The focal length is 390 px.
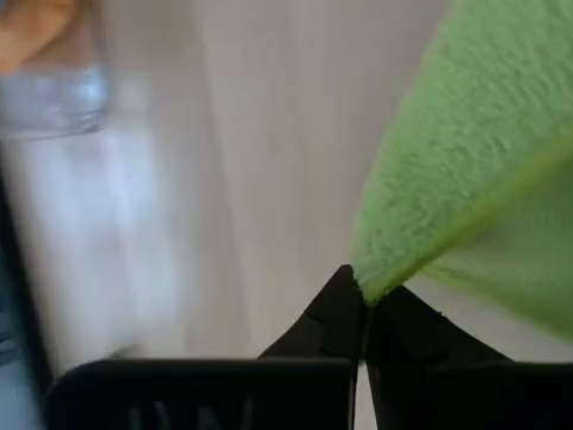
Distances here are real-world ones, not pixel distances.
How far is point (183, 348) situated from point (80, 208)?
11.5cm

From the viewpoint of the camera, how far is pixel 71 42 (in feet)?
0.765

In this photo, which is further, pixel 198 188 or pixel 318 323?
pixel 198 188

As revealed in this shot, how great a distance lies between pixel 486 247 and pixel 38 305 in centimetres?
34.9

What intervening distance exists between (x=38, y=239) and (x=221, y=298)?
0.192 meters

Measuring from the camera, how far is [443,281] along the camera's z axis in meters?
0.124

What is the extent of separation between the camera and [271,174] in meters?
0.162

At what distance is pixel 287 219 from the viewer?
162mm

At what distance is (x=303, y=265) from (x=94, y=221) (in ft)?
0.523

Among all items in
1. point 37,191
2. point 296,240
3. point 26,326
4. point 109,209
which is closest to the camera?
point 296,240

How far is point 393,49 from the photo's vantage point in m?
0.122

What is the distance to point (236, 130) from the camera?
0.169 metres

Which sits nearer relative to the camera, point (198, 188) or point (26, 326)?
point (198, 188)

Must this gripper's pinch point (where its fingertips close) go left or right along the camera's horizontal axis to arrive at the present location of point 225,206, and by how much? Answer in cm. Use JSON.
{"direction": "left", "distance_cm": 4.9}

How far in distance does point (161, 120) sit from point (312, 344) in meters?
0.165

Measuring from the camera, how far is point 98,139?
23.5 centimetres

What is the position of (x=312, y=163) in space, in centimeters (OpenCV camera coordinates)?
(1.0, -2.0, 14.9)

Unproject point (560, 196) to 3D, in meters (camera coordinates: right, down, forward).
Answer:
(0.074, -0.005, 0.096)

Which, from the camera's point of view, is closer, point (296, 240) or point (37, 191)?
point (296, 240)

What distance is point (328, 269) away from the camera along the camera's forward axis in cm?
15.4

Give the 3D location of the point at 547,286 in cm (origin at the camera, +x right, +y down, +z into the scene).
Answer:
(7.5, 2.0, 10.3)

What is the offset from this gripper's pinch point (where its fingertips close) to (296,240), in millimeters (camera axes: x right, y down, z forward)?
(-17, -9, 53)

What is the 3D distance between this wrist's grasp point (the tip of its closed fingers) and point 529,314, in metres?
0.053

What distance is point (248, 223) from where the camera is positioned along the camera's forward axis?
0.176 metres

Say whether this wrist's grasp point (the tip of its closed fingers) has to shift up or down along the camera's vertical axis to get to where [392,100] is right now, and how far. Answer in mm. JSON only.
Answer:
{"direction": "up", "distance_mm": 58}

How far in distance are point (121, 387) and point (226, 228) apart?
0.490 feet

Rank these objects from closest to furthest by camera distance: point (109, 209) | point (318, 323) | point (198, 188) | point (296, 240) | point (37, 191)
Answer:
1. point (318, 323)
2. point (296, 240)
3. point (198, 188)
4. point (109, 209)
5. point (37, 191)
